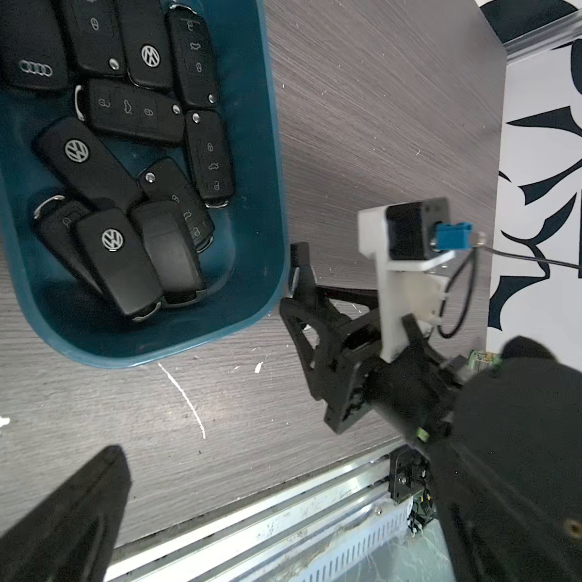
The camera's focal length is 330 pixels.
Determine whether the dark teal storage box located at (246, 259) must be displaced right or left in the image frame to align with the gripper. right
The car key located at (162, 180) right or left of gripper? left
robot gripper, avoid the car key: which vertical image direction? down
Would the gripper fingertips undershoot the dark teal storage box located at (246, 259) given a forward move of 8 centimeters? yes
